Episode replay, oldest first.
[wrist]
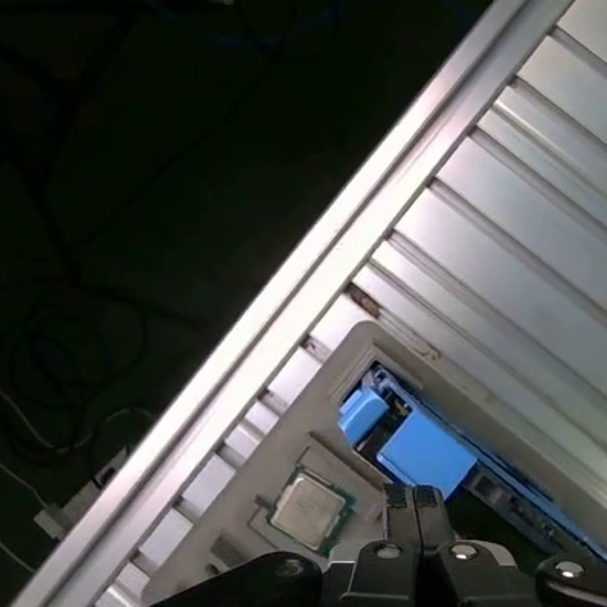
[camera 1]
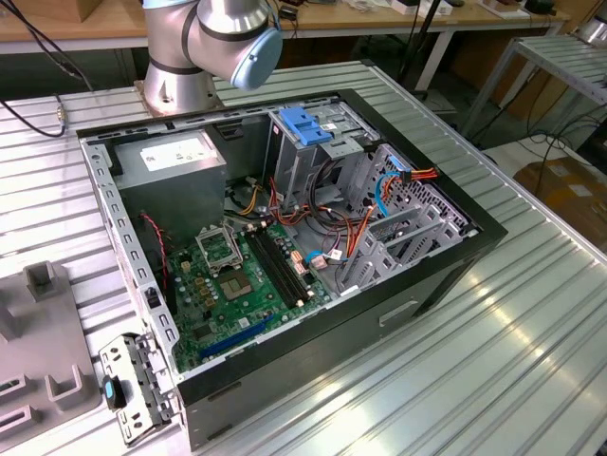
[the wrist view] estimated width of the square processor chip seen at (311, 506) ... 3.8 cm
